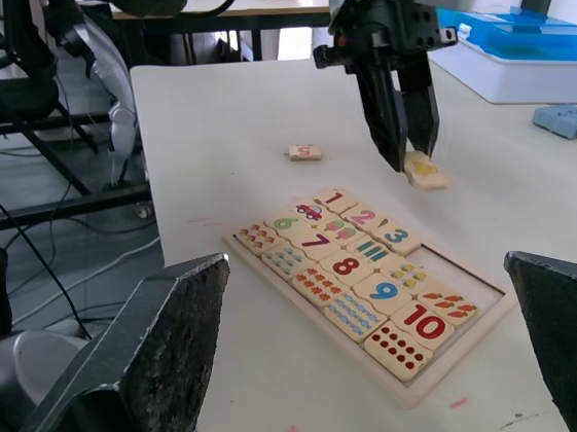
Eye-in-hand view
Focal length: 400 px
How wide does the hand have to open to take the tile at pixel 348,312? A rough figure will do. 3 centimetres
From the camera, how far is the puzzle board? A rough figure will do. 28 centimetres
